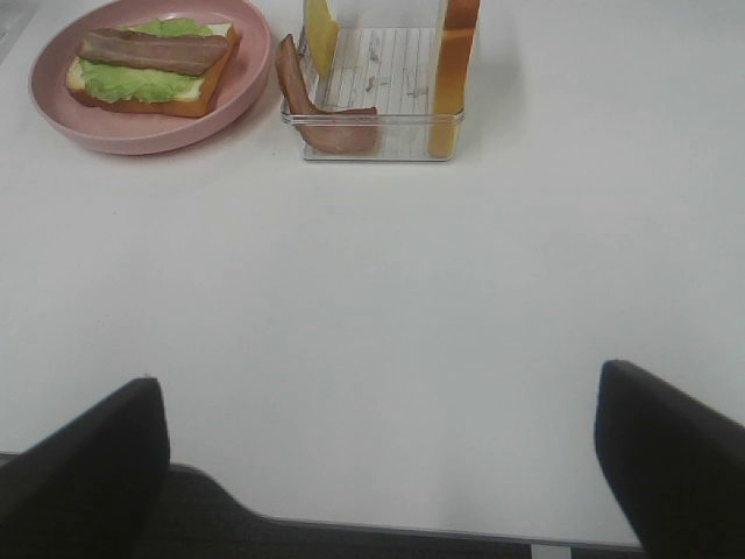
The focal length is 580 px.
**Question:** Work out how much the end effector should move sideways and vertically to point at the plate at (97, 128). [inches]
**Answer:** left by 8.5in, then up by 0.0in

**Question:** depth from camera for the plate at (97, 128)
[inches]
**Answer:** approx. 18.8in

